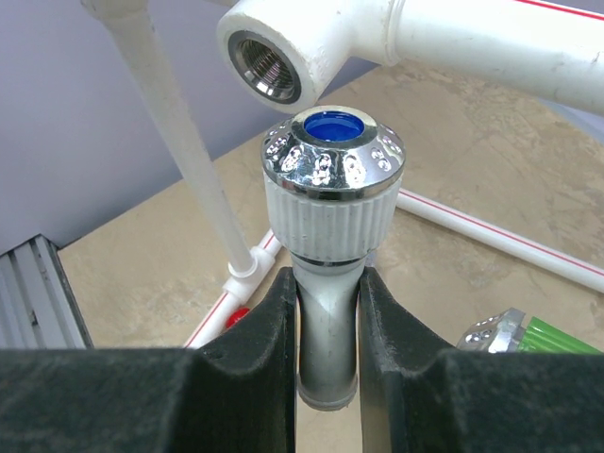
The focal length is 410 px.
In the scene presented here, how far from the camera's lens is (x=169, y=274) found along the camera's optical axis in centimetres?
54.3

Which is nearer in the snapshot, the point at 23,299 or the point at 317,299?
the point at 317,299

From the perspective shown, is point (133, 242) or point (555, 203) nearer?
point (555, 203)

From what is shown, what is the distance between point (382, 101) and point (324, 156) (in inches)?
22.78

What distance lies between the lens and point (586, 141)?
0.542 m

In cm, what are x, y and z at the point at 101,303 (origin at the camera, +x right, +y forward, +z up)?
(-25.3, 53.7, -9.8)

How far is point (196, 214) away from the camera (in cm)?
58.3

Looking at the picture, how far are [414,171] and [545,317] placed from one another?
24.8 centimetres

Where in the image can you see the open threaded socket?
(270, 64)

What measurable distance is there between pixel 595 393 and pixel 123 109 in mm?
580

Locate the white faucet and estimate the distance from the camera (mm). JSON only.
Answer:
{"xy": [333, 203], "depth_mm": 98}

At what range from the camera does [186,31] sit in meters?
0.501

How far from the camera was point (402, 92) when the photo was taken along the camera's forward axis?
63.9 centimetres

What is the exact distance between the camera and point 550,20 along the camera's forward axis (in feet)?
0.629

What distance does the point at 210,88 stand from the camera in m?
0.572

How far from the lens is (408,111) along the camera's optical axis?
0.617m

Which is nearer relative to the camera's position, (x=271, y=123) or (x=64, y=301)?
(x=64, y=301)

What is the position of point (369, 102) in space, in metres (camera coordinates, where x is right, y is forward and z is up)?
(0.107, 0.640, 0.195)
